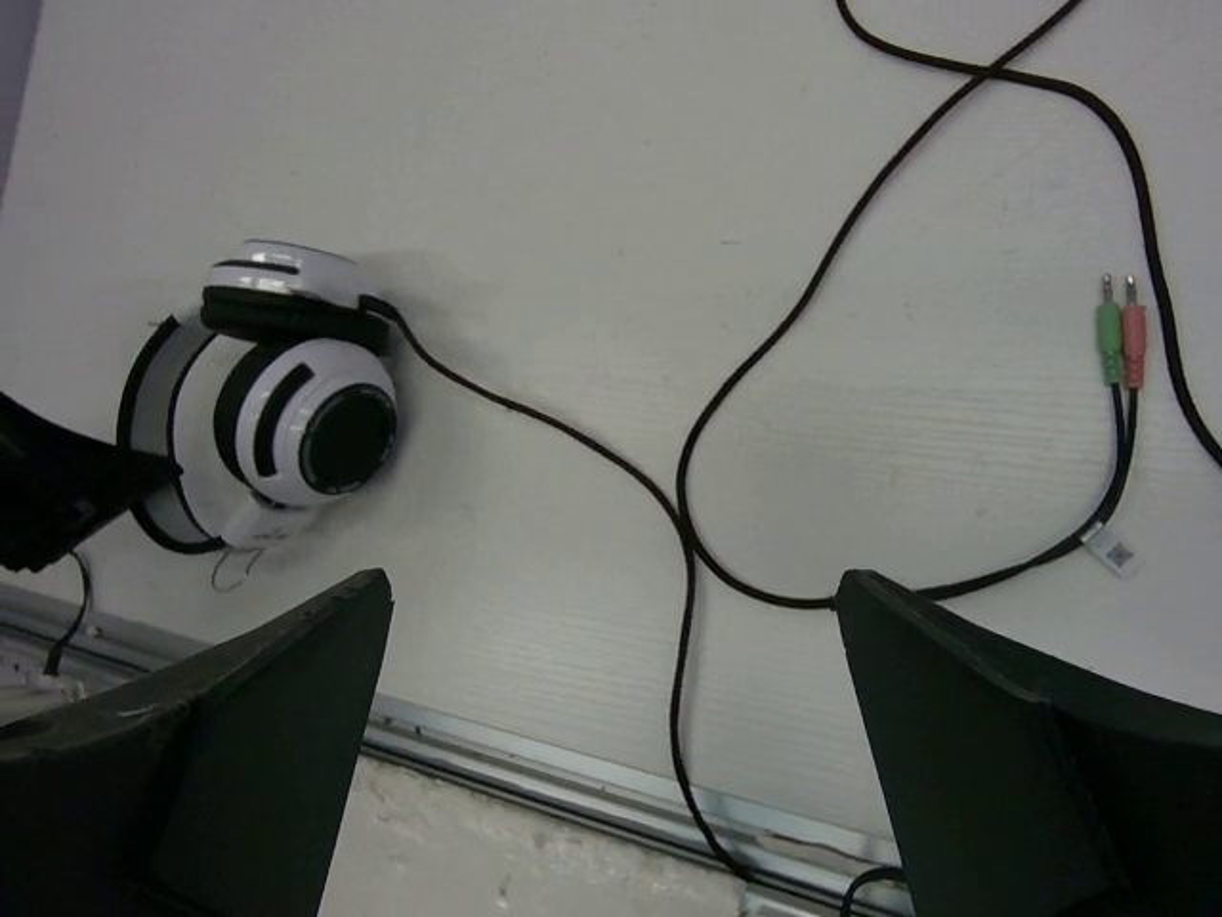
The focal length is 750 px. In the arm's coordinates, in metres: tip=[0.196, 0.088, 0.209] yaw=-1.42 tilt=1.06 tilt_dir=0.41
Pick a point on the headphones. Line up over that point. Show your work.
Headphones: at (302, 415)
Going straight down, the gripper lands at: (814, 582)
Offset right in the image: about -0.238 m
Offset up in the image: about 0.087 m
Image right, in the arm's axes = (cos(yaw), sin(yaw)) = (cos(-1.42), sin(-1.42)) = (0.150, -0.989)
Image up, in the arm's axes = (-sin(yaw), cos(yaw)) = (0.989, 0.150)
Move = offset right * image right + offset up * image up = -0.238 * (0.150, -0.989) + 0.087 * (0.989, 0.150) = (0.050, 0.248) m
New position = tip + move = (0.196, 0.088) + (0.050, 0.248) = (0.246, 0.336) m
Length of the move = sqrt(0.050^2 + 0.248^2) = 0.253 m
Lined up before moving (within 0.02 m)? 0.253 >= 0.02, so no
